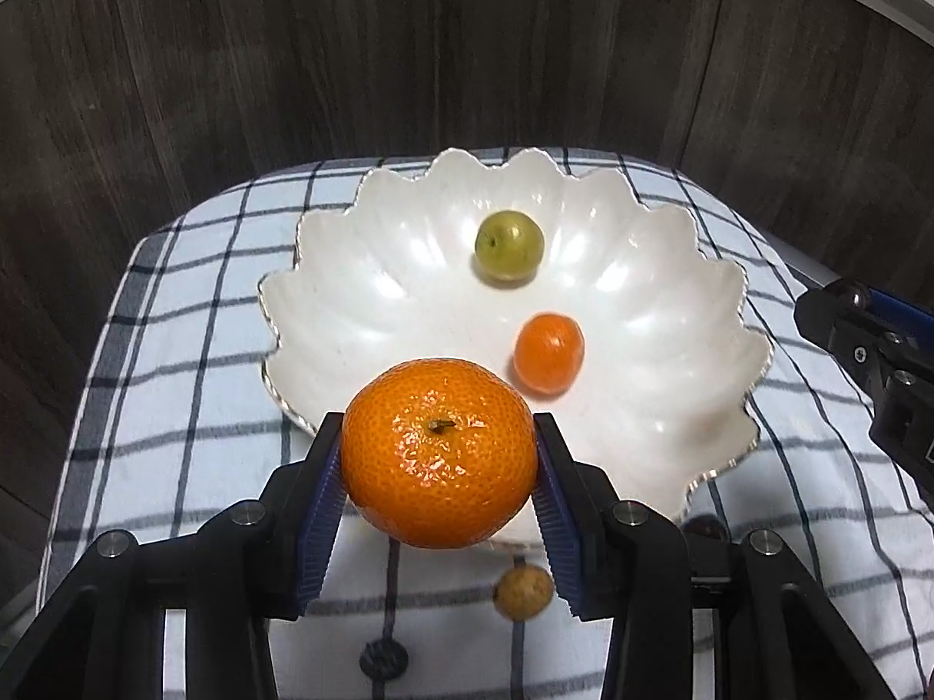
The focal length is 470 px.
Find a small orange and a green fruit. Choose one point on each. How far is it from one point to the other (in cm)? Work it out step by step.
Small orange: pixel (548, 350), depth: about 24.6 cm
Green fruit: pixel (508, 245), depth: about 30.5 cm
Difference in the image plane: about 6.4 cm
Depth difference = 30.5 - 24.6 = 5.9 cm
Straight-line distance = sqrt(difference in the image plane^2 + depth difference^2) = sqrt(6.4^2 + 5.9^2) = 8.7 cm
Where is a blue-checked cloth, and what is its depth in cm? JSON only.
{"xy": [174, 396], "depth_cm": 26.6}
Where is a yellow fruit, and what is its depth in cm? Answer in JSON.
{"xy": [523, 592], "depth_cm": 17.8}
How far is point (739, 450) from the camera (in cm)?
17.4
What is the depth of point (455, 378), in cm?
10.3
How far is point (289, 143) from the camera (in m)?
0.536
